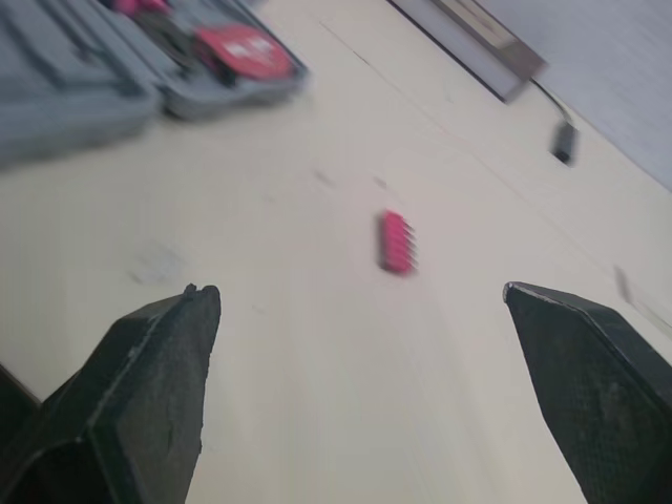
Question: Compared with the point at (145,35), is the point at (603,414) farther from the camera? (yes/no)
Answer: No

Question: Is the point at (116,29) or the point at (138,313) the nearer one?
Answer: point at (138,313)

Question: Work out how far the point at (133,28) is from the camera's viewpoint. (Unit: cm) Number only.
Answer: 25

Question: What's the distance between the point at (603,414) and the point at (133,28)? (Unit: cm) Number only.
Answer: 30

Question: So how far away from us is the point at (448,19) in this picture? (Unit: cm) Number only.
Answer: 55

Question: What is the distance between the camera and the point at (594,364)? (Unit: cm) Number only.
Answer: 7

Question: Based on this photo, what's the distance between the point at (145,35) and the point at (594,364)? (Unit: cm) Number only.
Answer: 29

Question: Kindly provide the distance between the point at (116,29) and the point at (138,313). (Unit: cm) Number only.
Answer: 24

